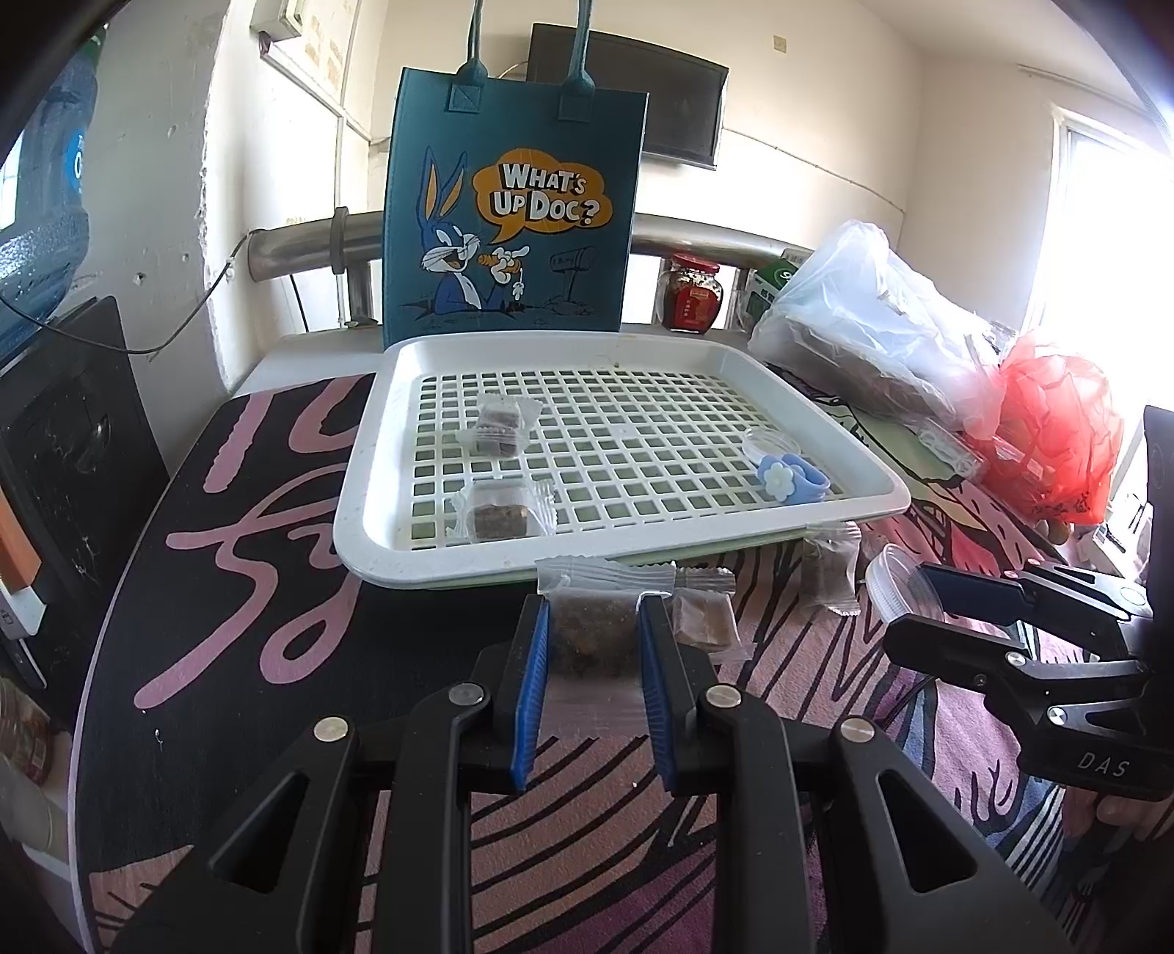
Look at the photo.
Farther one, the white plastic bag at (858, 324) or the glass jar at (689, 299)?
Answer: Farther: the glass jar
